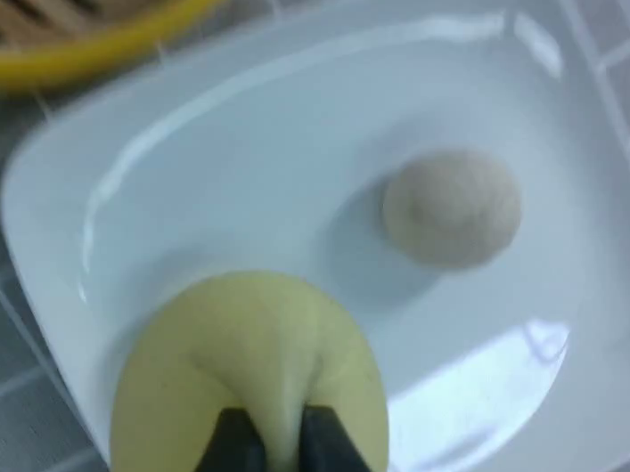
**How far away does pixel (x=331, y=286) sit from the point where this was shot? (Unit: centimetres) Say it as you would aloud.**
thirty-two centimetres

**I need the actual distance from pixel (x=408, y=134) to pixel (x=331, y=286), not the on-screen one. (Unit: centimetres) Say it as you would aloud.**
seven centimetres

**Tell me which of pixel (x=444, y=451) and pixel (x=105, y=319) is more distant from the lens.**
pixel (x=444, y=451)

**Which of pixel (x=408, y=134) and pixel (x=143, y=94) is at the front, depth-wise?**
pixel (x=143, y=94)

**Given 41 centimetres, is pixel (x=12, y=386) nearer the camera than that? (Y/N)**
Y

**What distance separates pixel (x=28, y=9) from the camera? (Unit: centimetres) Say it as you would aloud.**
twenty-seven centimetres

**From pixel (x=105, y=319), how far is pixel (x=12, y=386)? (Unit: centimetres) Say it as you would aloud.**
five centimetres

